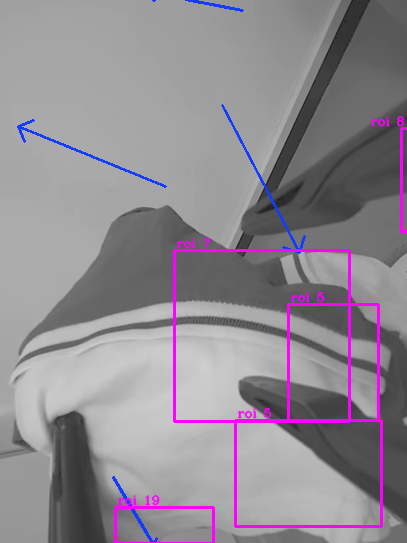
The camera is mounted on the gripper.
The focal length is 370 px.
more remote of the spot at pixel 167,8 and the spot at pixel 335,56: spot at pixel 335,56
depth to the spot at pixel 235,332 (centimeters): 10.9
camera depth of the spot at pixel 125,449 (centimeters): 12.7
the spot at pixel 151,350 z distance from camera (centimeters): 11.7
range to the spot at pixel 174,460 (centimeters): 12.3
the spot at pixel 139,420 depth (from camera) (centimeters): 12.4
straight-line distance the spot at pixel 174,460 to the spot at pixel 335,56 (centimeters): 80.7
